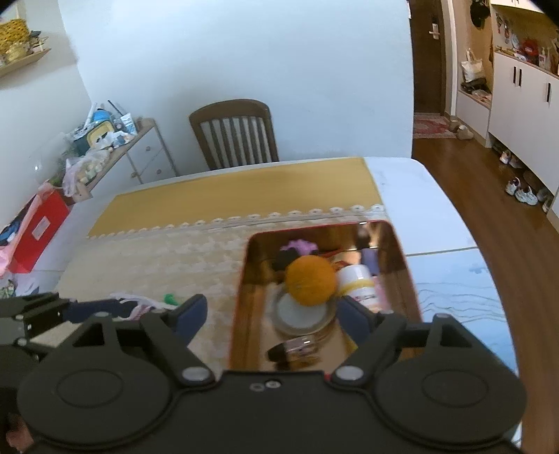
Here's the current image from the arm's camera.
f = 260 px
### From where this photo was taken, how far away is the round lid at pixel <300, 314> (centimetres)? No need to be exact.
27 cm

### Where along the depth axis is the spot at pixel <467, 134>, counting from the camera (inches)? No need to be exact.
73 in

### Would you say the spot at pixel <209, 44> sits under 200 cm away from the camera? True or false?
true

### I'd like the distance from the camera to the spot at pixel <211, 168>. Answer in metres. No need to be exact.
1.31 m

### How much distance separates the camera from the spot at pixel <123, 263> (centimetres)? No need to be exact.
44 cm

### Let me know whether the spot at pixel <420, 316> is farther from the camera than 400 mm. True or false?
false

